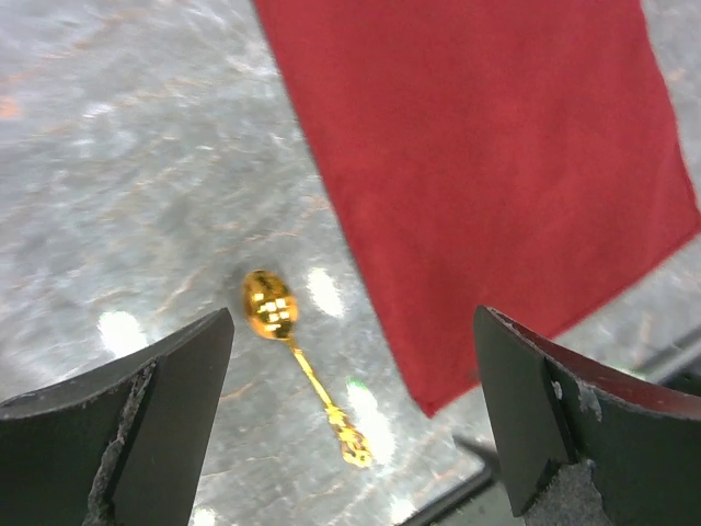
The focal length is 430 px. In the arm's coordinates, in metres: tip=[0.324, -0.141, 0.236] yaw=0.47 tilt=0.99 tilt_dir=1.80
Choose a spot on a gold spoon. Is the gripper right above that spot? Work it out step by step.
Gold spoon: pixel (268, 300)
Where the gripper would land: (269, 306)
Error right in the picture ~ -0.001 m
Error up in the picture ~ 0.005 m
Picture right, in the arm's axes = (cos(yaw), sin(yaw)) = (cos(0.47), sin(0.47)) = (0.892, 0.453)
Picture up, in the arm's axes = (-sin(yaw), cos(yaw)) = (-0.453, 0.892)
Move = error right * picture right + error up * picture up = -0.001 * (0.892, 0.453) + 0.005 * (-0.453, 0.892) = (-0.003, 0.004) m
Goal = tip + move = (0.324, -0.141) + (-0.003, 0.004) = (0.321, -0.137) m
Length of the move = sqrt((-0.003)**2 + 0.004**2) = 0.005 m
Lined up (within 0.02 m)? 0.005 < 0.02, so yes
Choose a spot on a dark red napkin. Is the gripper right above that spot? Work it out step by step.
Dark red napkin: pixel (495, 145)
Where the gripper would land: (269, 306)
Error right in the picture ~ 0.239 m
Error up in the picture ~ 0.164 m
Picture right, in the arm's axes = (cos(yaw), sin(yaw)) = (cos(0.47), sin(0.47)) = (0.892, 0.453)
Picture up, in the arm's axes = (-sin(yaw), cos(yaw)) = (-0.453, 0.892)
Move = error right * picture right + error up * picture up = 0.239 * (0.892, 0.453) + 0.164 * (-0.453, 0.892) = (0.139, 0.255) m
Goal = tip + move = (0.324, -0.141) + (0.139, 0.255) = (0.463, 0.114) m
Length of the move = sqrt(0.139**2 + 0.255**2) = 0.290 m
Lined up (within 0.02 m)? 0.290 >= 0.02, so no
